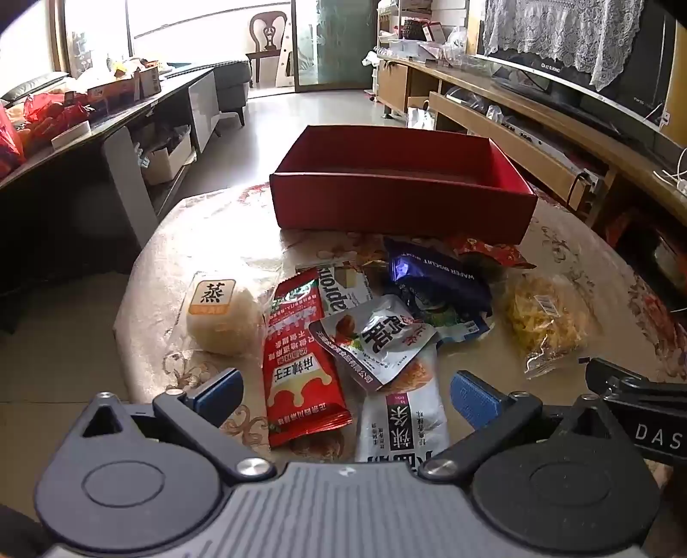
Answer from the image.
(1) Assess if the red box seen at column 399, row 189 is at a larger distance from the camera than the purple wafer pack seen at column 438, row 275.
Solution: yep
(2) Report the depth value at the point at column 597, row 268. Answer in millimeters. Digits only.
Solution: 314
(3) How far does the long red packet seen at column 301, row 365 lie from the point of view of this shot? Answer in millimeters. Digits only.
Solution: 212
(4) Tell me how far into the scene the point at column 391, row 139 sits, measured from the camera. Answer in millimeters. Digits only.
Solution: 422
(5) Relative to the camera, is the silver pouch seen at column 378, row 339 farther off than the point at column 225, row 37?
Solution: nope
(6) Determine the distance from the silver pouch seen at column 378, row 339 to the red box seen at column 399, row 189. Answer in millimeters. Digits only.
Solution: 158
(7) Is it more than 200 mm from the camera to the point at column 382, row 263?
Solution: yep
